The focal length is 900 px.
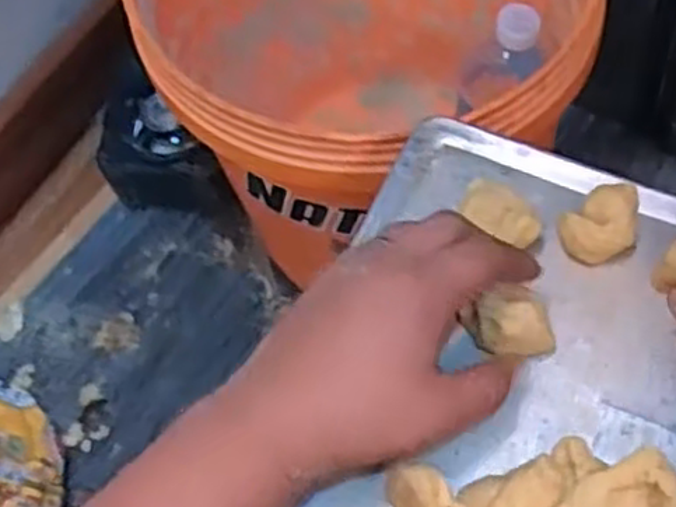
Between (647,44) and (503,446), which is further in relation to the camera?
(647,44)

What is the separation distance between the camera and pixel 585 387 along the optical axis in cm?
40.5

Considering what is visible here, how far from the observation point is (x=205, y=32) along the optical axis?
0.721 m

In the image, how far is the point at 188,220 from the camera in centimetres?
88.4

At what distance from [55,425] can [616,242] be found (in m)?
0.561

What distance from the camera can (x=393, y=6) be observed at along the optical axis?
2.679ft

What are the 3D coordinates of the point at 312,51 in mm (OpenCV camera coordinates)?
(-19, -180, 833)

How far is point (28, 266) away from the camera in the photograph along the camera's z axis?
891 millimetres

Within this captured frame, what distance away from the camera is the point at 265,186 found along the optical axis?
2.047 ft

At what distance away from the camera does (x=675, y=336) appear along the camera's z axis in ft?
1.330

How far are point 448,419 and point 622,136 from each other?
585 mm

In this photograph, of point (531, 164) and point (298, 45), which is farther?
point (298, 45)

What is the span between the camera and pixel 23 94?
85.2 centimetres

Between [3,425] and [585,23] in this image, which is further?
[3,425]

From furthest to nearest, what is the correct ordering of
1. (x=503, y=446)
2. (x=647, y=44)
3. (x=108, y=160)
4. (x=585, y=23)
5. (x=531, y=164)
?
(x=108, y=160) > (x=647, y=44) > (x=585, y=23) > (x=531, y=164) > (x=503, y=446)

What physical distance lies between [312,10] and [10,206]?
13.09 inches

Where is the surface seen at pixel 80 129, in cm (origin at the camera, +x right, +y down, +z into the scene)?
(-23.6, -11.5, 91.5)

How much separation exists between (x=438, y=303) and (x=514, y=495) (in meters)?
0.089

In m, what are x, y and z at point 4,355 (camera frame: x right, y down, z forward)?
(-0.281, 0.089, 0.842)

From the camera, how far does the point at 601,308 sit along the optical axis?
1.376 ft

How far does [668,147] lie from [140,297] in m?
0.509

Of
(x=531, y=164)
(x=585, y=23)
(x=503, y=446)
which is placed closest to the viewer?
(x=503, y=446)

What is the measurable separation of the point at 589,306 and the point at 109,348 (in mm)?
523
